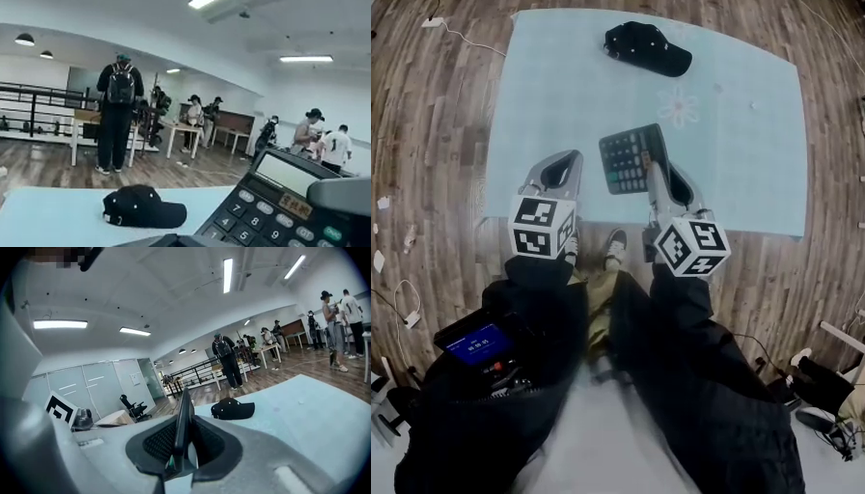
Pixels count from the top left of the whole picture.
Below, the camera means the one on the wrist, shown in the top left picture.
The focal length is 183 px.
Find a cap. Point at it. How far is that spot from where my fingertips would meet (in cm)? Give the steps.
Where the fingertips would meet: pixel (190, 231), depth ≈ 11.0 cm
Cap: pixel (143, 206), depth ≈ 53.7 cm
Forward = object depth − fingertip depth = 53.7 − 11.0 = 42.7 cm
Right of the fingertips ≈ -11.2 cm
Down from the fingertips ≈ 12.7 cm
Distance = √(forward² + right² + down²) = √(42.7² + (-11.2)² + 12.7²) = 45.9 cm
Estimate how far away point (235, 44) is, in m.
4.428
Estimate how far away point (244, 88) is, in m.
5.067
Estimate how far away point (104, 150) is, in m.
2.434
